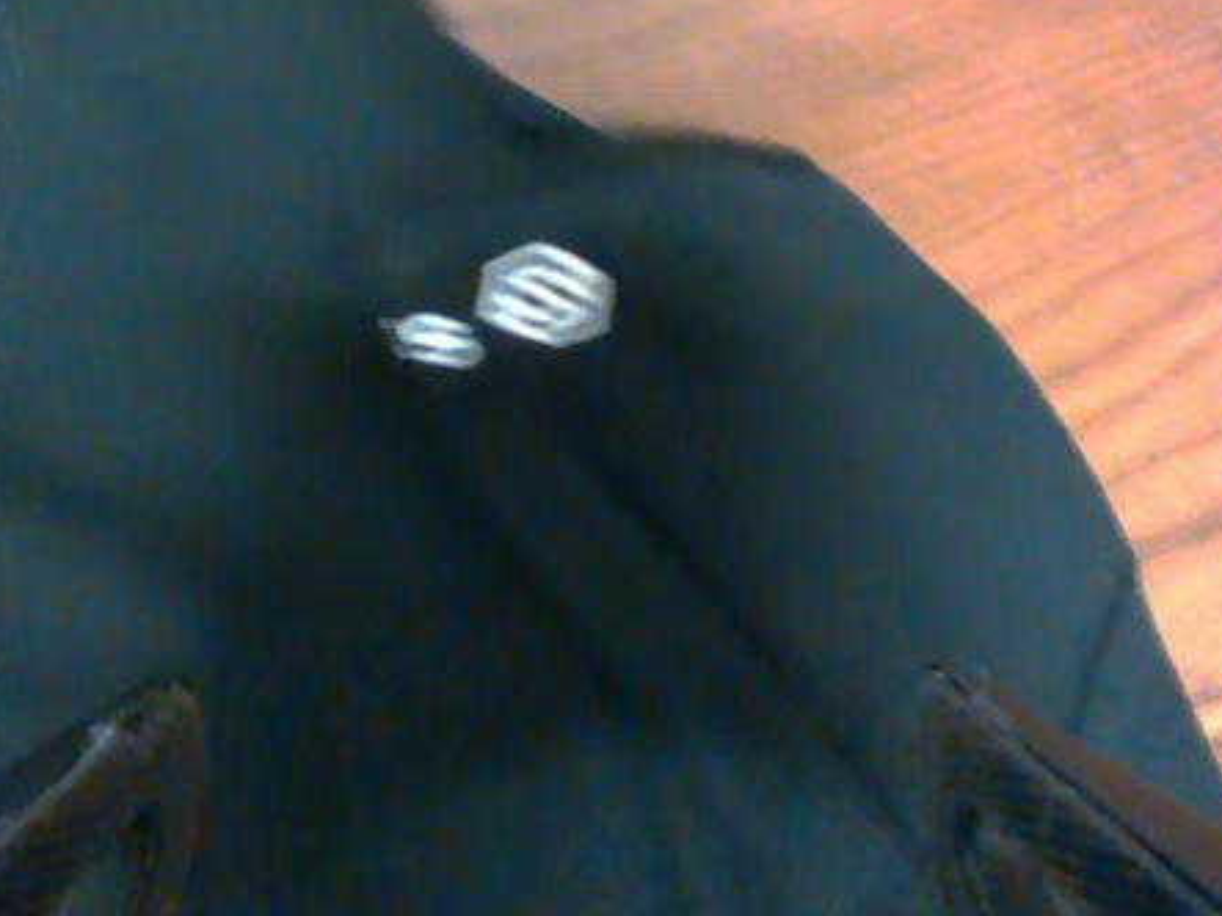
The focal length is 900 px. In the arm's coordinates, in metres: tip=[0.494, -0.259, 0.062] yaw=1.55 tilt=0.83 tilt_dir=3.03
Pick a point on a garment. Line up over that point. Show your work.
Garment: pixel (553, 589)
Where the gripper would land: (515, 758)
Gap right in the image ~ 0.005 m
Gap up in the image ~ 0.028 m
Image right, in the arm's axes = (cos(yaw), sin(yaw)) = (cos(1.55), sin(1.55)) = (0.021, 1.000)
Image up, in the arm's axes = (-sin(yaw), cos(yaw)) = (-1.000, 0.021)
Move = gap right * image right + gap up * image up = 0.005 * (0.021, 1.000) + 0.028 * (-1.000, 0.021) = (-0.028, 0.006) m
Goal = tip + move = (0.494, -0.259) + (-0.028, 0.006) = (0.466, -0.253) m
Length of the move = sqrt((-0.028)**2 + 0.006**2) = 0.029 m
Lined up already (within 0.02 m)? 0.029 >= 0.02, so no
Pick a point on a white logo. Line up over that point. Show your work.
White logo: pixel (547, 291)
Where the gripper would land: (515, 758)
Gap right in the image ~ 0.003 m
Gap up in the image ~ 0.082 m
Image right, in the arm's axes = (cos(yaw), sin(yaw)) = (cos(1.55), sin(1.55)) = (0.021, 1.000)
Image up, in the arm's axes = (-sin(yaw), cos(yaw)) = (-1.000, 0.021)
Move = gap right * image right + gap up * image up = 0.003 * (0.021, 1.000) + 0.082 * (-1.000, 0.021) = (-0.082, 0.005) m
Goal = tip + move = (0.494, -0.259) + (-0.082, 0.005) = (0.412, -0.254) m
Length of the move = sqrt((-0.082)**2 + 0.005**2) = 0.082 m
Lined up already (within 0.02 m)? 0.082 >= 0.02, so no
